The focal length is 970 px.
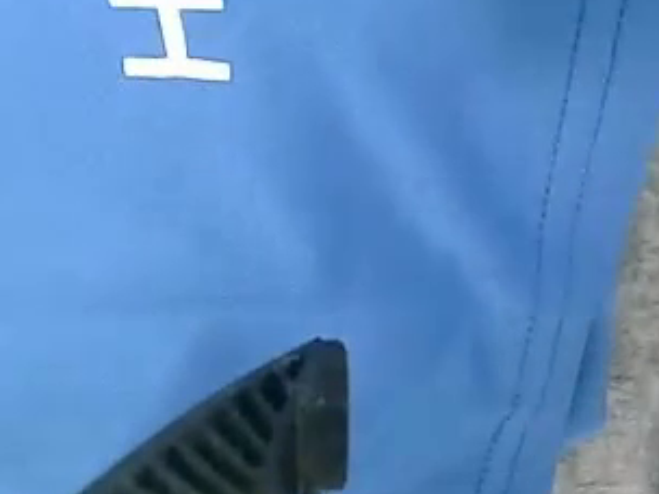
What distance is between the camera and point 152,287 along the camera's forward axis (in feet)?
0.603

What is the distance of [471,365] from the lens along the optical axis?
206mm

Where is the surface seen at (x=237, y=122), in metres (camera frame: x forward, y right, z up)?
(0.180, -0.017, 0.023)

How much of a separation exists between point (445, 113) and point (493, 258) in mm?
32

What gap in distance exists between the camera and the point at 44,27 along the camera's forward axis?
17.2 cm

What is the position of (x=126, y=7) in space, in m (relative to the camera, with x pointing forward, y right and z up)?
(0.174, -0.035, 0.042)

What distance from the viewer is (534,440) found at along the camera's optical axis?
21.6 centimetres

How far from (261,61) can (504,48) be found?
4.5cm

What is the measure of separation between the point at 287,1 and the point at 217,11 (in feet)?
0.041

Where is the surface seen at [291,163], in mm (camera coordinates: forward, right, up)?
(184, -7, 16)

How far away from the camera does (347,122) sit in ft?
0.602

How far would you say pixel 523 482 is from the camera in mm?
222

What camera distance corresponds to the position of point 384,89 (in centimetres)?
18.2

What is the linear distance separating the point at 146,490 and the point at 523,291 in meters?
0.115

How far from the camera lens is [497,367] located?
207mm

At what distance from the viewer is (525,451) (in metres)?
0.218

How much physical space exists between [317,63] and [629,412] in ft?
0.386
